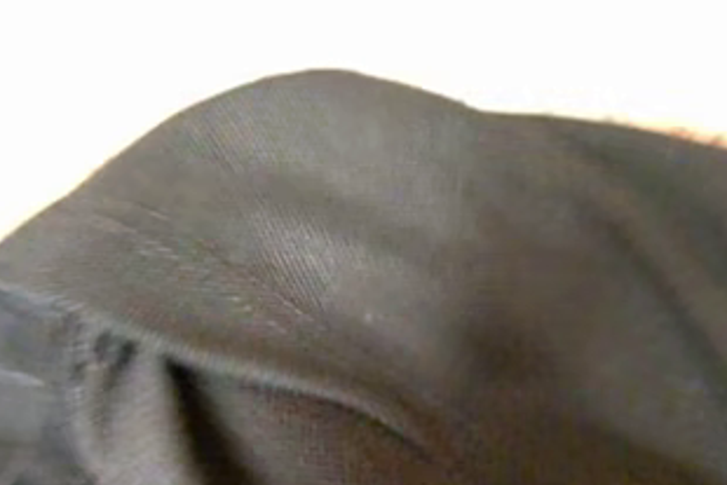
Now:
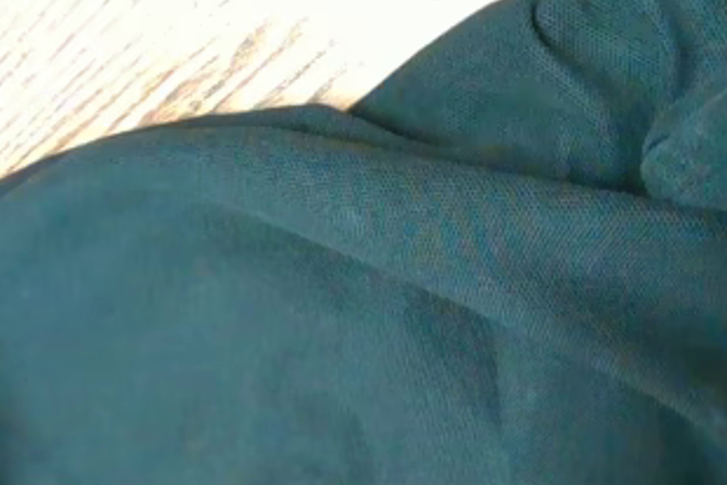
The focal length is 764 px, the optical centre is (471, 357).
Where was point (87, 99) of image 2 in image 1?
out of view
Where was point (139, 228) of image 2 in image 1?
out of view
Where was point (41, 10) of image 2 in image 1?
out of view
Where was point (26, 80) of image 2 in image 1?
out of view
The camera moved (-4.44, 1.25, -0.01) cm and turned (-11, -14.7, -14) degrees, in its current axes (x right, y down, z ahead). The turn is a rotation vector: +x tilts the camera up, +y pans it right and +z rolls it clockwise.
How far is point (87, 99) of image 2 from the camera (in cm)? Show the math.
Same point in image 1: out of view, so can't triangulate
Depth ≈ 21.6 cm
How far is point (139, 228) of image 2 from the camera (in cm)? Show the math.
Same point in image 1: out of view, so can't triangulate
Depth ≈ 21.1 cm
